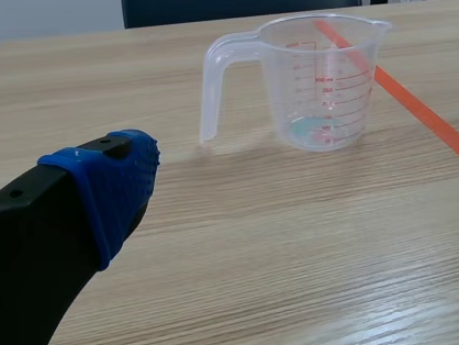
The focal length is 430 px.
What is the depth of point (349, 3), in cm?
80.6
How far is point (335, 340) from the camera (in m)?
0.199
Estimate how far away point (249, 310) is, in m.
0.213
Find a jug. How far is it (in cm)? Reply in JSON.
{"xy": [316, 56], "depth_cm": 27.7}
